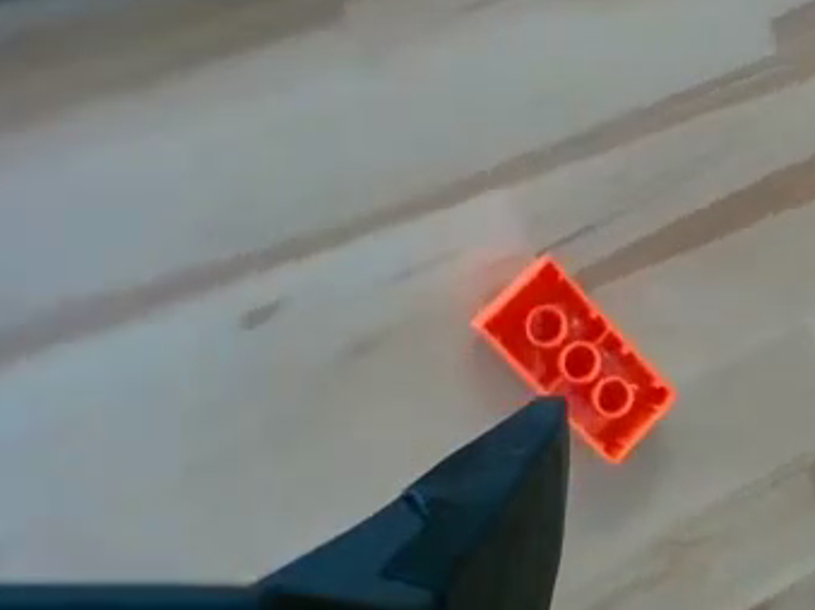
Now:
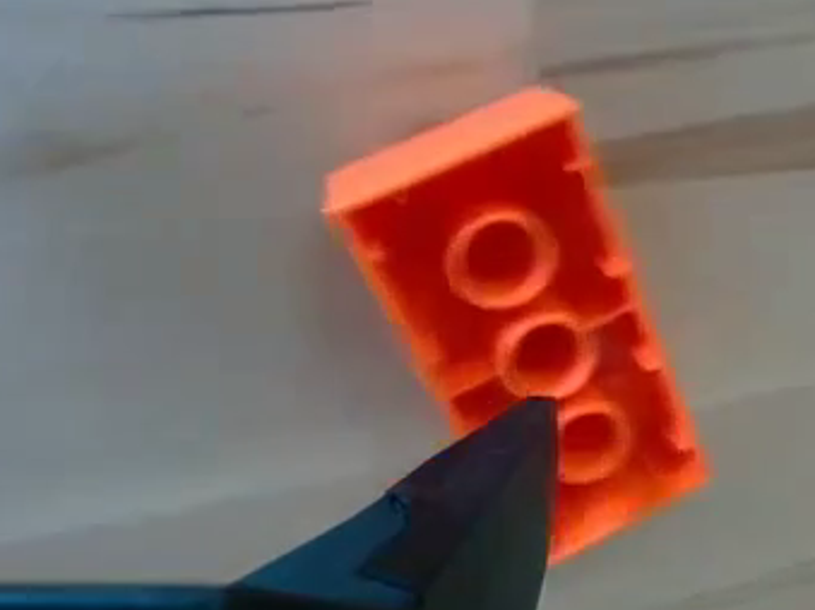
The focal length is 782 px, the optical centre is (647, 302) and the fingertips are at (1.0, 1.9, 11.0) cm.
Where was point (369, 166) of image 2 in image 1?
[488, 307]
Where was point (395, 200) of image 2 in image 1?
[498, 315]
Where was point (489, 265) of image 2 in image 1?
[543, 329]
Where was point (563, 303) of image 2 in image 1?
[579, 337]
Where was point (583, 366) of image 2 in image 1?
[597, 362]
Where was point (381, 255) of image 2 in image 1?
[500, 338]
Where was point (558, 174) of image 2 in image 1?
[557, 285]
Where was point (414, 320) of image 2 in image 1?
[525, 356]
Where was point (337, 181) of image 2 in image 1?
[476, 317]
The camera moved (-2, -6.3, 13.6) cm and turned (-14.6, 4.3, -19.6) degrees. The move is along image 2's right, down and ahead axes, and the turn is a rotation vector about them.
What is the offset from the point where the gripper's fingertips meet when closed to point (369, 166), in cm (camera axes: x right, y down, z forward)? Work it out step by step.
Match in image 1: (488, 307)
Lens distortion: small
With the camera's turn undone = (488, 307) rotated by (14.6, -4.3, 19.6) degrees = (462, 37)
Shift in y = 37 - 166 = -129 px
Pixels from centre = 37 - 302 = -265 px
Depth = (focal length × move down - pixels from centre × move ahead) / shift = (782 × (-6.3) - (-265) × 13.6) / (-129) = (-4926.6 - (-3604)) / (-129) = -1322.6 / (-129) = 10.3 cm
Right of the camera = (x - centre x) × depth / focal length = (369 - 647) × 10.3 / 782 = -3.7 cm
Down from the camera = (y - centre y) × depth / focal length = (166 - 302) × 10.3 / 782 = -1.8 cm
Offset = (right, down, depth) - fingertips = (-3.7, -1.8, 10.3) - (1.0, 1.9, 11.0) = (-4.7, -3.7, -0.7) cm
Between the fingers? no
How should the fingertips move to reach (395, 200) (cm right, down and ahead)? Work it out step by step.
Match in image 1: (498, 315)
Lens distortion: small
With the camera's turn undone = (498, 315) rotated by (14.6, -4.3, 19.6) degrees = (470, 50)
Shift in y = 50 - 200 = -150 px
Pixels from centre = 50 - 302 = -252 px
Depth = (focal length × move down - pixels from centre × move ahead) / shift = (782 × (-6.3) - (-252) × 13.6) / (-150) = (-4926.6 - (-3427.2)) / (-150) = -1499.4 / (-150) = 10.0 cm
Right of the camera = (x - centre x) × depth / focal length = (395 - 647) × 10.0 / 782 = -3.2 cm
Down from the camera = (y - centre y) × depth / focal length = (200 - 302) × 10.0 / 782 = -1.3 cm
Offset = (right, down, depth) - fingertips = (-3.2, -1.3, 10.0) - (1.0, 1.9, 11.0) = (-4.2, -3.2, -1.0) cm
Between the fingers? no
